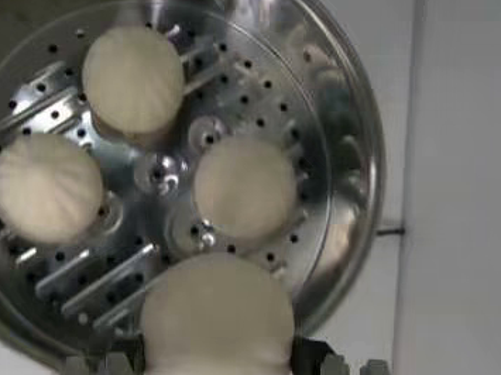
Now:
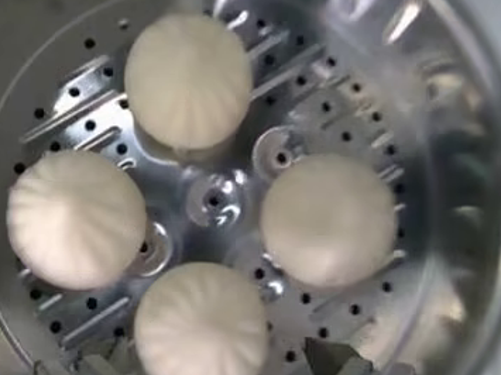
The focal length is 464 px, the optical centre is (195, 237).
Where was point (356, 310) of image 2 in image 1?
[271, 257]
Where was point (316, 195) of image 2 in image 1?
[234, 164]
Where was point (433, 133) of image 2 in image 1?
[324, 119]
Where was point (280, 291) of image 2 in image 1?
[211, 242]
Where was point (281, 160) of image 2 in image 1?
[209, 140]
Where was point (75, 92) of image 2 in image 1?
[42, 88]
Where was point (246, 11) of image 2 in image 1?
[178, 24]
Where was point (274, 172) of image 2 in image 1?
[203, 150]
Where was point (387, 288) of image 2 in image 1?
[294, 239]
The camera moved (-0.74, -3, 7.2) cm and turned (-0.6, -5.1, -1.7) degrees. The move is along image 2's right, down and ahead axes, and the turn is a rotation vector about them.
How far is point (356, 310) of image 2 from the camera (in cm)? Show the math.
Same point in image 1: (271, 257)
Lens distortion: small
With the camera's turn undone = (271, 257) rotated by (0.6, 5.1, 1.7) degrees = (314, 255)
Shift in y = 255 - 310 = -55 px
Pixels from centre = 255 - 237 = 18 px
Depth = (focal length * move down - pixels from centre * move ahead) / shift = (464 * (-3) - 18 * 7.2) / (-55) = (-1392 - 129.6) / (-55) = -1521.6 / (-55) = 27.7 cm
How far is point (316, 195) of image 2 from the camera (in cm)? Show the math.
Same point in image 1: (234, 164)
Lens distortion: small
With the camera's turn undone = (234, 164) rotated by (0.6, 5.1, 1.7) degrees = (278, 160)
Shift in x = 278 - 316 = -38 px
Pixels from centre = 278 - 195 = 83 px
Depth = (focal length * move right - pixels from centre * move ahead) / shift = (464 * (-0.74) - 83 * 7.2) / (-38) = (-343.36 - 597.6) / (-38) = -940.96 / (-38) = 24.8 cm
